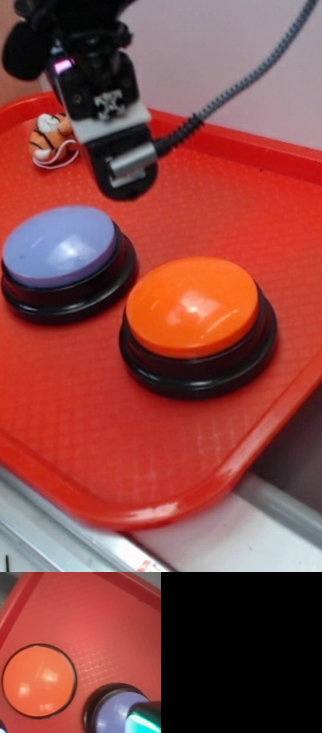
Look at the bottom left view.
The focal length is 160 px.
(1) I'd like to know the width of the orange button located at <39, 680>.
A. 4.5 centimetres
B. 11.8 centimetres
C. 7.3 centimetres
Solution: C. 7.3 centimetres
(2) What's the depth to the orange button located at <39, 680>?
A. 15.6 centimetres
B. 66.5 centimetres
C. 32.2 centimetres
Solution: A. 15.6 centimetres
